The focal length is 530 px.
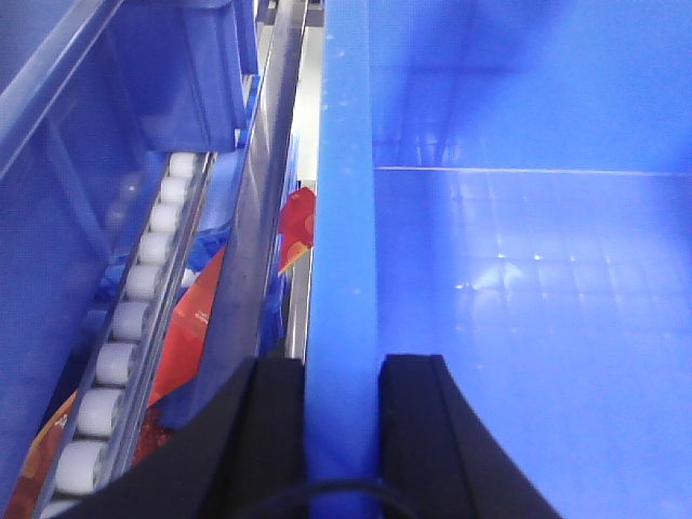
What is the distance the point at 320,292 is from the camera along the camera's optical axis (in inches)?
4.88

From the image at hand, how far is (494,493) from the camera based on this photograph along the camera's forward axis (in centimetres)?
7.1

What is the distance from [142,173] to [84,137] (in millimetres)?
119

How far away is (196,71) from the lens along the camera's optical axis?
446mm

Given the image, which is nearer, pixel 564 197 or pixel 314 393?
pixel 314 393

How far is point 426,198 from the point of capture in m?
0.344

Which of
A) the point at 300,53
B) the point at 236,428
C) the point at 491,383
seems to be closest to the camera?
the point at 236,428

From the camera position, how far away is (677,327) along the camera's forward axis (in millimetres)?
304

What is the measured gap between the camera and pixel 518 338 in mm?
286

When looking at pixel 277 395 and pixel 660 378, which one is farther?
pixel 660 378

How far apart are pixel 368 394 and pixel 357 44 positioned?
0.449 feet

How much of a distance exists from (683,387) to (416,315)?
0.470ft

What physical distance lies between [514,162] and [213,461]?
0.309m

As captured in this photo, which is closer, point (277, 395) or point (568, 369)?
point (277, 395)

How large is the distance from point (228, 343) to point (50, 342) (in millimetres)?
111

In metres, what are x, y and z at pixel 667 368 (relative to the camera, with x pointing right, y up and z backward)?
(0.179, -0.070, -0.288)

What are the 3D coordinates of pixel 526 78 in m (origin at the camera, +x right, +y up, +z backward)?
(0.105, 0.086, -0.292)

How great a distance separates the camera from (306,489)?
8.4cm

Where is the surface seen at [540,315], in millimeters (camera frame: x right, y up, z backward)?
(114, -43, -295)

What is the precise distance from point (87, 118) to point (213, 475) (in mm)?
351

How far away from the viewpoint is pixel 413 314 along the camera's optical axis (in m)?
0.303

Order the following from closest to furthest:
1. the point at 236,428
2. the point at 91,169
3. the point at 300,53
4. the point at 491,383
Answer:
the point at 236,428
the point at 491,383
the point at 91,169
the point at 300,53

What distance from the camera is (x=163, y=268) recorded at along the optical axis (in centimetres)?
44.9
